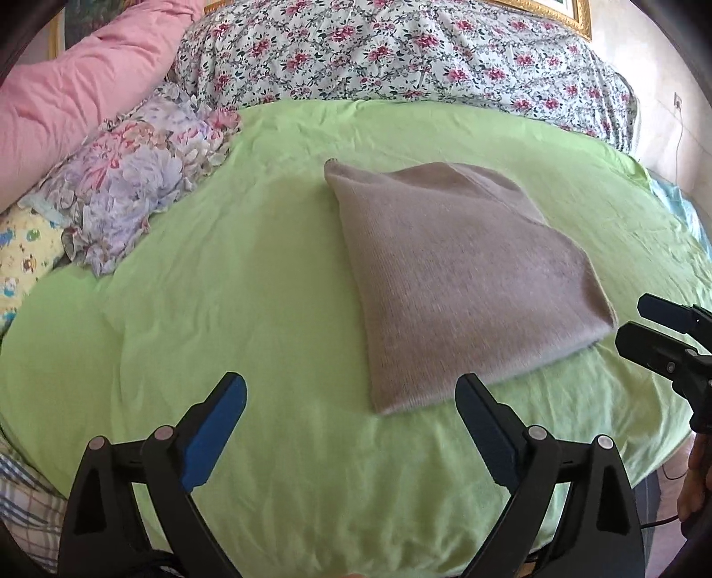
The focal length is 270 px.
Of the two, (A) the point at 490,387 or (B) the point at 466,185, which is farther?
(B) the point at 466,185

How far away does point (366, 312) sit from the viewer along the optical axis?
19.2 centimetres

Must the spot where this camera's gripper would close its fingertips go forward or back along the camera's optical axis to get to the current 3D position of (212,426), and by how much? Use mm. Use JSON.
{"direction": "back", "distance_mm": 52}

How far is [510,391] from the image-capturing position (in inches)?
6.76

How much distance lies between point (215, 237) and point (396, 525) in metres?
0.349

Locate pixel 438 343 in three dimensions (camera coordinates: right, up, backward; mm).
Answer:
(56, -28, -167)

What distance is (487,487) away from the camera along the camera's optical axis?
131 millimetres

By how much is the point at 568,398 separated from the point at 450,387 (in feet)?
0.382

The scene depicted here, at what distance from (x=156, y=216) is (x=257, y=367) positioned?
0.368 meters

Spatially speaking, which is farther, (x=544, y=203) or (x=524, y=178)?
(x=524, y=178)

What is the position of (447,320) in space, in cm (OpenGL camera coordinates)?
(6.4, -1.3, -17.3)

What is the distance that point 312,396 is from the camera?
18.5 cm

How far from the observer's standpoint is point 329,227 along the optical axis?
30.7cm

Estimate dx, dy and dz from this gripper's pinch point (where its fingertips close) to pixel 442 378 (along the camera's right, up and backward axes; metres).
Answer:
(0.057, -0.013, -0.027)

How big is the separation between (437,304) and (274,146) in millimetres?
456

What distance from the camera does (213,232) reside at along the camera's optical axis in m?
0.319

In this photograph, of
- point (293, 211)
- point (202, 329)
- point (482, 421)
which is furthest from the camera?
point (293, 211)

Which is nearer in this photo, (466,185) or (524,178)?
(466,185)

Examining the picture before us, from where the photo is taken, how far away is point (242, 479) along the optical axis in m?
0.148

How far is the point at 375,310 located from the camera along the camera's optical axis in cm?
18.7

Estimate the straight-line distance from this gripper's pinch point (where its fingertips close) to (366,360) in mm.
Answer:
72

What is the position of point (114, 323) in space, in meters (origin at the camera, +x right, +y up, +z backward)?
(-0.262, -0.026, -0.221)

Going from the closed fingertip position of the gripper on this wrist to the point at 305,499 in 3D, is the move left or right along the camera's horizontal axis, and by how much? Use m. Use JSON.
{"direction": "left", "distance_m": 0.029}

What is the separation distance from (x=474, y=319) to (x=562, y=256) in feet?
0.409

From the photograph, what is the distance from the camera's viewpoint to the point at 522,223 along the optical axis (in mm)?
223

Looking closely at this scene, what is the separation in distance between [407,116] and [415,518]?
0.625 metres

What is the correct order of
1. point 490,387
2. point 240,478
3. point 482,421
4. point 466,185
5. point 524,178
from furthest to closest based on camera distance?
point 524,178 > point 466,185 > point 490,387 > point 240,478 > point 482,421
